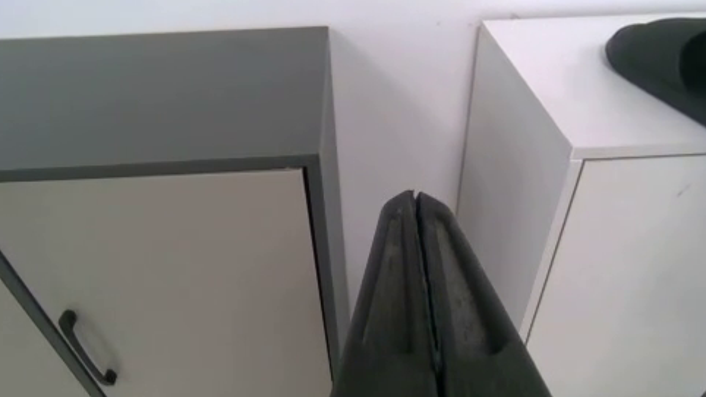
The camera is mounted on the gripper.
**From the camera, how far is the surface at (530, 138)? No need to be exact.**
From the look of it, the surface at (530, 138) is 394 mm from the camera.

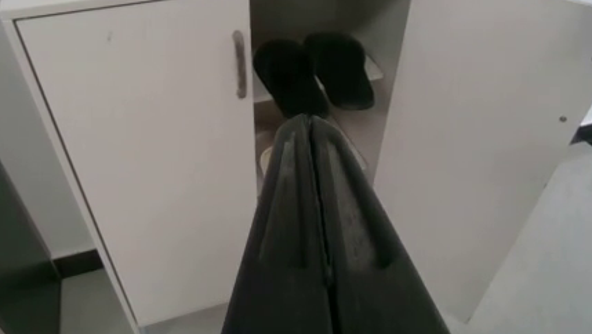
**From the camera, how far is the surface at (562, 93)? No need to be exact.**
From the look of it, the surface at (562, 93) is 533 mm from the camera.

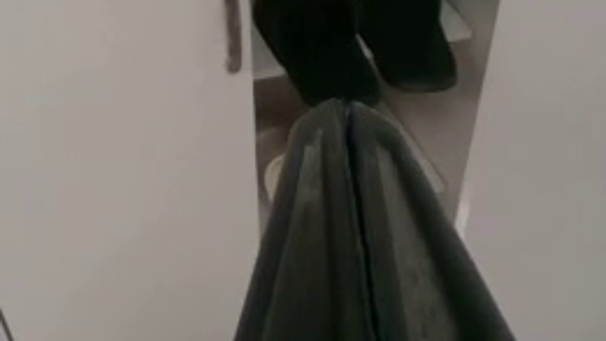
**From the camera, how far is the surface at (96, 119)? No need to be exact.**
From the look of it, the surface at (96, 119) is 559 mm from the camera.

